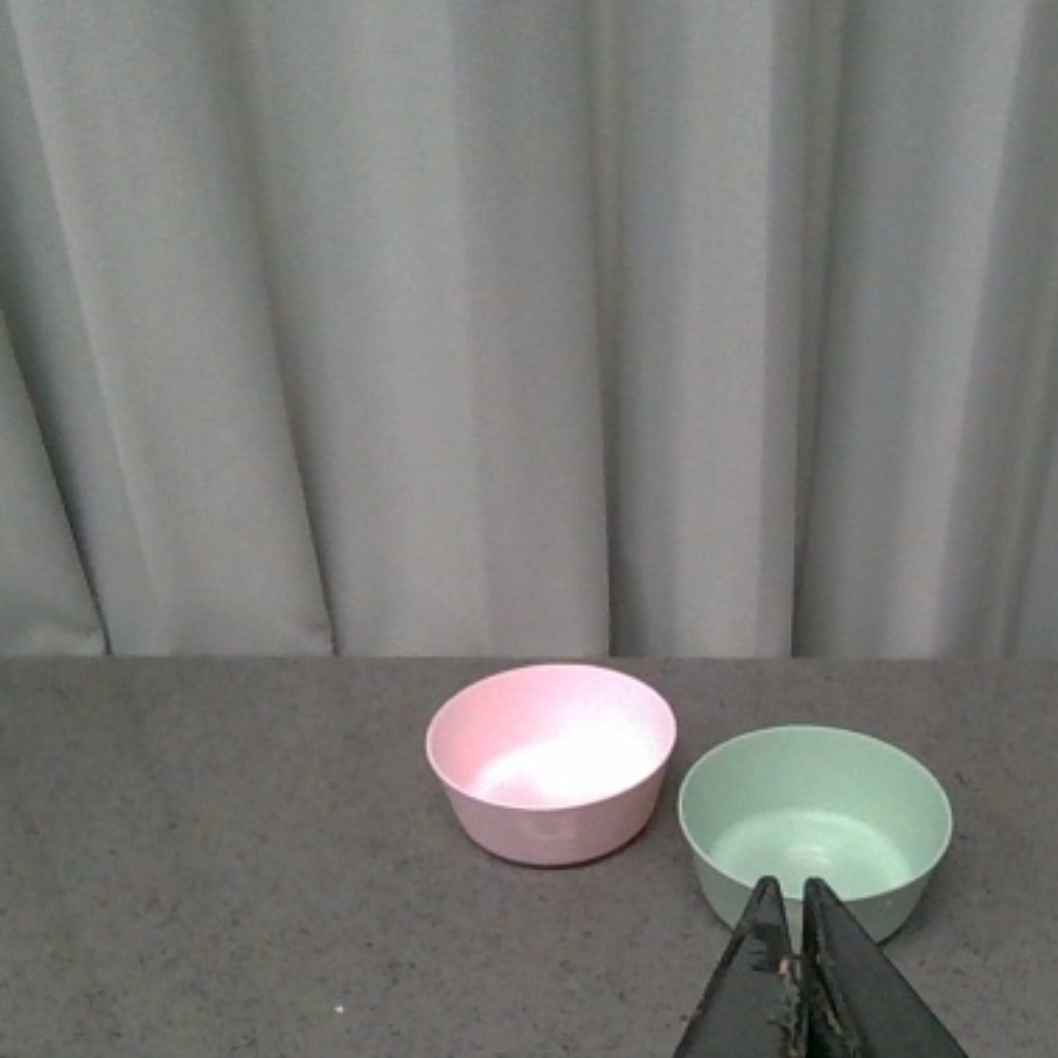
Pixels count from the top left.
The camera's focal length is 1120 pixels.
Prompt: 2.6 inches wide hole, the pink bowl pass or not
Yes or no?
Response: No.

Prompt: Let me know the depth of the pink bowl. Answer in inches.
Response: It's roughly 23.4 inches from the lens.

